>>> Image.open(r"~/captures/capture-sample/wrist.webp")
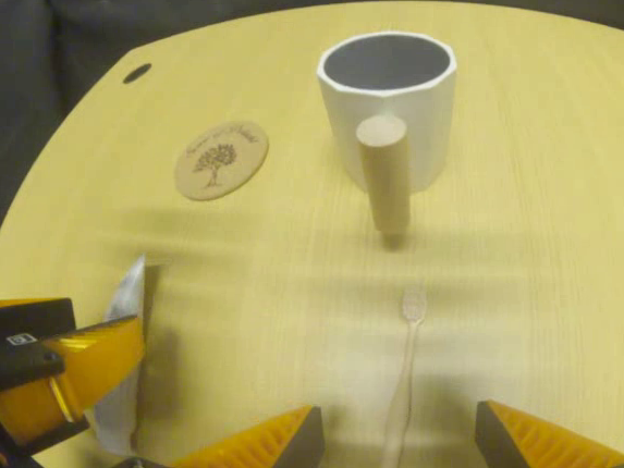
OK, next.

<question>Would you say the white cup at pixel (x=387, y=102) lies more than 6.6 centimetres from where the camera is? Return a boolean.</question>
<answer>True</answer>
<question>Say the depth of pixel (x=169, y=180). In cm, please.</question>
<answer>~30.8 centimetres</answer>
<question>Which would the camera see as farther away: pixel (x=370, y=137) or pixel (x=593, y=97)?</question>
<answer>Pixel (x=593, y=97)</answer>
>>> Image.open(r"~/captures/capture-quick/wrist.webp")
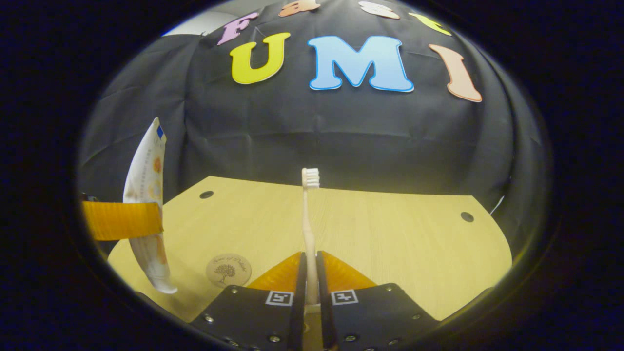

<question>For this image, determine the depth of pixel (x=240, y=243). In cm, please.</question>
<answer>~27.9 centimetres</answer>
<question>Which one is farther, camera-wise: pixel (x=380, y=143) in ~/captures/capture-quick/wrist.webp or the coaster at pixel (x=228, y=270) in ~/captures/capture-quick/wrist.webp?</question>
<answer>Pixel (x=380, y=143) in ~/captures/capture-quick/wrist.webp</answer>
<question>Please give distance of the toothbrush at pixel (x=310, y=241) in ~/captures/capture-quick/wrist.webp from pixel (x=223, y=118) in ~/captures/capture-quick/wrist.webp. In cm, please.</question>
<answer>~78.9 centimetres</answer>
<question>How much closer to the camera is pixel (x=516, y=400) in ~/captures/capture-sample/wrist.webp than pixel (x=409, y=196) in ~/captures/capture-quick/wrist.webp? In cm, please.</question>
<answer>28.3 centimetres</answer>
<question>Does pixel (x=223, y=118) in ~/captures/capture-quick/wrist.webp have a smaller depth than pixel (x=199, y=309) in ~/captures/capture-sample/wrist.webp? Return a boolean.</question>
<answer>False</answer>
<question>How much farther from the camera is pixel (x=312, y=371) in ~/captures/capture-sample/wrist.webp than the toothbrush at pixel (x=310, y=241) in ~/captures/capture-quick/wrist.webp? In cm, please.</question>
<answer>5.3 centimetres</answer>
